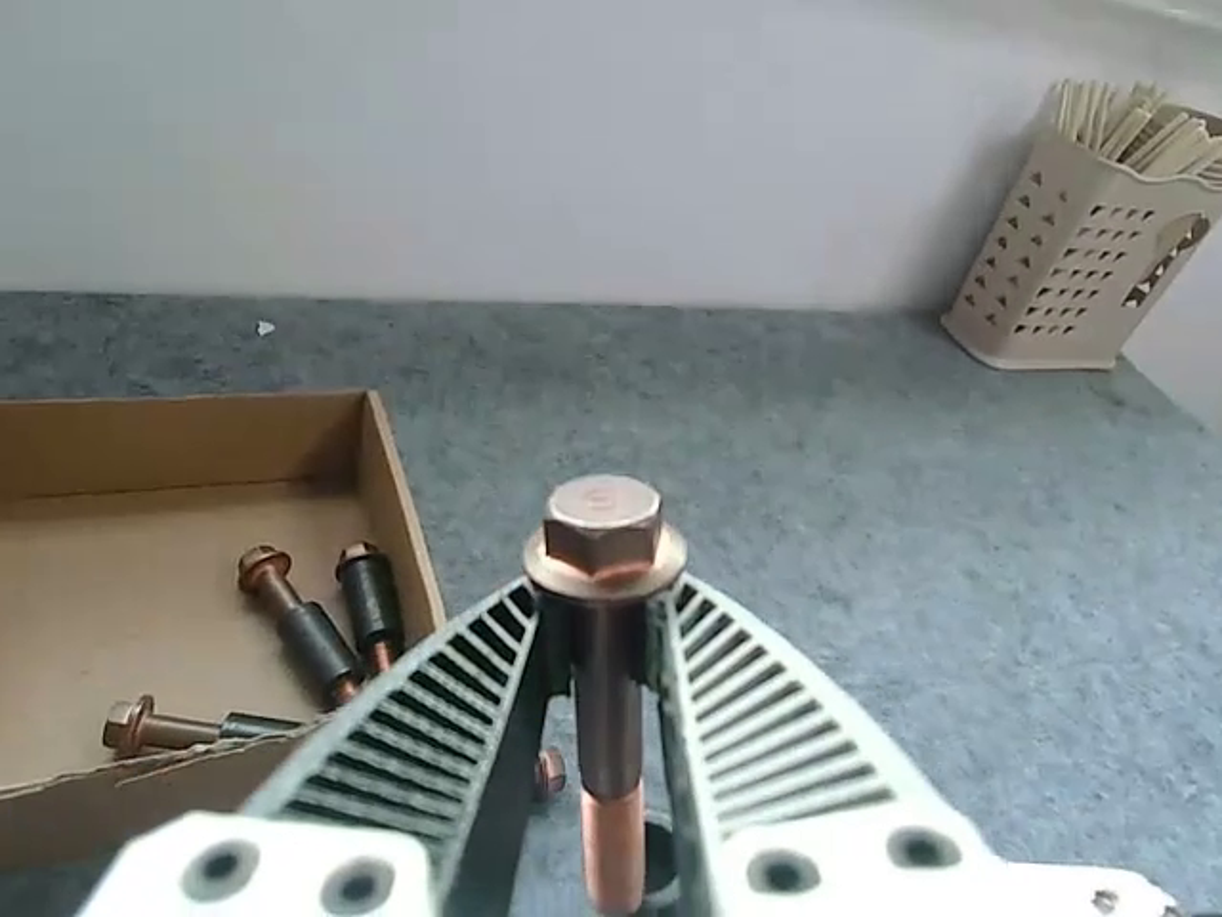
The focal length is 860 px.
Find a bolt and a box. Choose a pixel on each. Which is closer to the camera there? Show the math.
Bolt: at (621, 520), depth ≈ 11.4 cm
Box: at (134, 501), depth ≈ 34.9 cm
Compare the depths: 11.4 < 34.9
Answer: bolt
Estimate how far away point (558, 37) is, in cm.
43.5
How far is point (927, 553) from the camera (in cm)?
45.7
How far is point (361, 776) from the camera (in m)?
0.089
